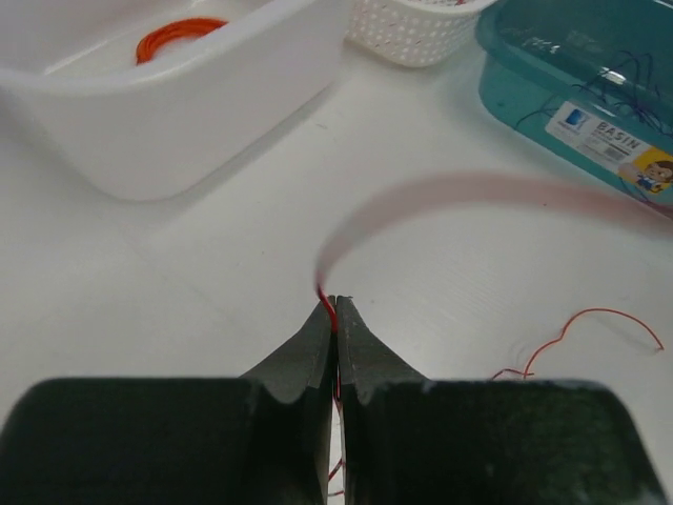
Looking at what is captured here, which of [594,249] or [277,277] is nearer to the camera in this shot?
[277,277]

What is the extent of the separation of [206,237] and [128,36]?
26.9 centimetres

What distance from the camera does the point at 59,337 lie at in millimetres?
310

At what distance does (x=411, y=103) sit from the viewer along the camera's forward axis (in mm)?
463

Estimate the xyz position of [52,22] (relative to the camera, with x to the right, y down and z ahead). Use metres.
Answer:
(-0.260, -0.237, 0.392)

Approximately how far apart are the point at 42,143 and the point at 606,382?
0.544 meters

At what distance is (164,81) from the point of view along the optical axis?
0.232 metres

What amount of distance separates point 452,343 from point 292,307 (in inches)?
5.22

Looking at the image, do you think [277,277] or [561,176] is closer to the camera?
[277,277]

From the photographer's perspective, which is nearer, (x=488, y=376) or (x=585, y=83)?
(x=488, y=376)

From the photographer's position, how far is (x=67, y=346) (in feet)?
1.008

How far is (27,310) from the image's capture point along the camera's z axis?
317 mm

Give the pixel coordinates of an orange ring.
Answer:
(176,34)

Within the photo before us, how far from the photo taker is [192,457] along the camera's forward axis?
3.0 cm

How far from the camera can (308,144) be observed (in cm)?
41.9

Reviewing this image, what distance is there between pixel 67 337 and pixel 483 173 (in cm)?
40.4

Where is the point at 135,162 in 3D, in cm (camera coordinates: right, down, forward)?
(-14.0, -7.8, 30.2)

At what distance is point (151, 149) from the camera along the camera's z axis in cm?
28.9
